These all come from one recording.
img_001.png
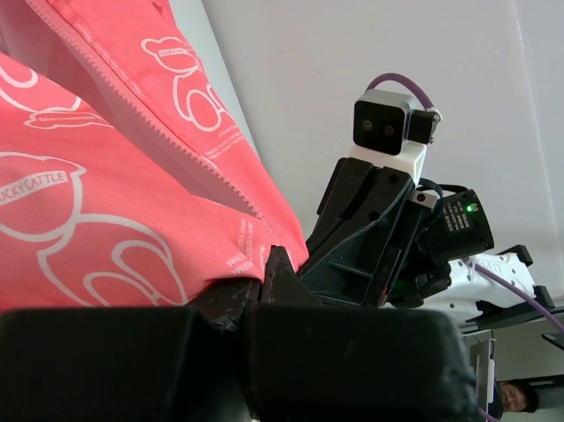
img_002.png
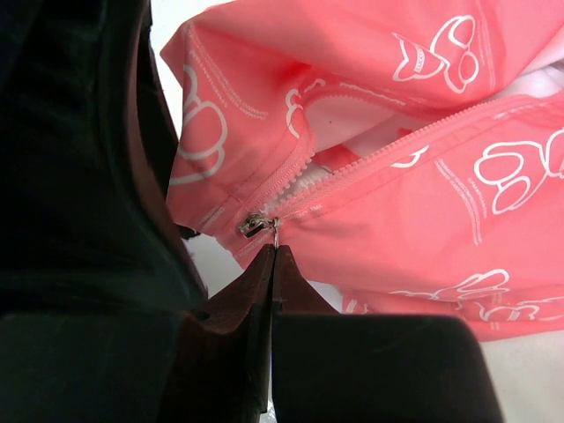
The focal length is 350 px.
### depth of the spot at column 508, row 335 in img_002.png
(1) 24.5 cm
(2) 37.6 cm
1

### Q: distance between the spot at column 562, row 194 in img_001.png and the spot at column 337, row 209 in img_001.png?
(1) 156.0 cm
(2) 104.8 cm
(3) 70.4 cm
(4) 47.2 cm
3

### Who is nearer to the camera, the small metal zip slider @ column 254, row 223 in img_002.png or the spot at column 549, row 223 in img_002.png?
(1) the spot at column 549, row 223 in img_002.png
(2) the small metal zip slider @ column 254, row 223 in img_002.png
2

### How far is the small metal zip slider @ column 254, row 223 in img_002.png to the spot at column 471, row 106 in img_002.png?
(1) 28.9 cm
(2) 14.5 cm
2

